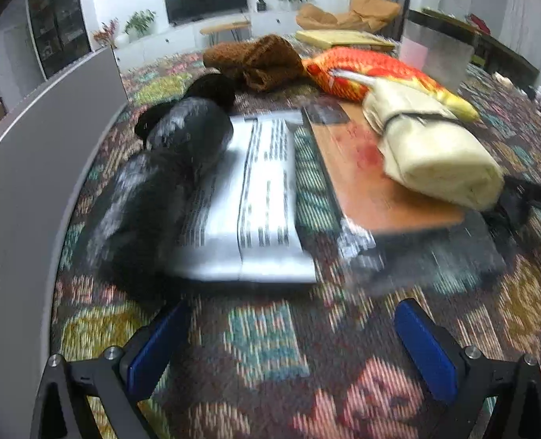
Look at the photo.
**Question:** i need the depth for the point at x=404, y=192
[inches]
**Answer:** 6 inches

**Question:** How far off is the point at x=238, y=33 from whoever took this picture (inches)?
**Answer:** 81 inches

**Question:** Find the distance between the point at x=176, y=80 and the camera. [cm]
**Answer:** 33 centimeters

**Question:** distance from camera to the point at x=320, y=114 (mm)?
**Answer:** 205 millimeters

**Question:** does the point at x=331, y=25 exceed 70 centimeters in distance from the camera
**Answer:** yes

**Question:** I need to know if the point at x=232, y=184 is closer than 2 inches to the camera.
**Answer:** no

